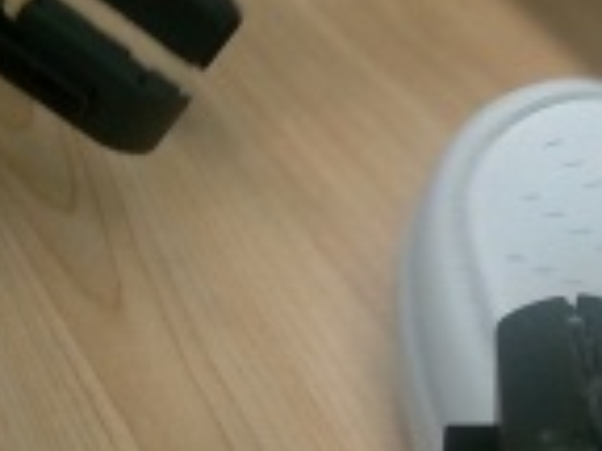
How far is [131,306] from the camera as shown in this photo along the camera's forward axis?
0.834 feet

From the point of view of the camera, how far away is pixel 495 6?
30.4 centimetres

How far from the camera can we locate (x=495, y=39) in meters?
0.295

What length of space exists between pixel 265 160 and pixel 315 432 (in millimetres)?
91

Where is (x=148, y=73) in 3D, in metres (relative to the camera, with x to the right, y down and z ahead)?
(-0.033, -0.034, 0.222)

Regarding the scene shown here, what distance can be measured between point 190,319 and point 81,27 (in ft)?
0.249

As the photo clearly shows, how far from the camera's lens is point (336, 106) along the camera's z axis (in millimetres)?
288

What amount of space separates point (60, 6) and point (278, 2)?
116 millimetres

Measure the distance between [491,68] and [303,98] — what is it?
0.059 meters

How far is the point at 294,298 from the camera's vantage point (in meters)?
0.246

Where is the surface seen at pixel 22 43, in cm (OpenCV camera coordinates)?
(-5.9, -3.9, 22.0)

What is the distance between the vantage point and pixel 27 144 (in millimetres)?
299

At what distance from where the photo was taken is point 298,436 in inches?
8.68

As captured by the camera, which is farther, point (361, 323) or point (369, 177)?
point (369, 177)

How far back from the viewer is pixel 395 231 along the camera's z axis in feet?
0.832

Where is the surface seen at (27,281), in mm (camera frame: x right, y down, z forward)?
(-72, 16, 266)

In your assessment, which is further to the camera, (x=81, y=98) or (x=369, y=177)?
(x=369, y=177)

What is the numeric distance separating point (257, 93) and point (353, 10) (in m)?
0.047

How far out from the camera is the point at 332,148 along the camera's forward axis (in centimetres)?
27.7

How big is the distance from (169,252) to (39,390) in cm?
4.9
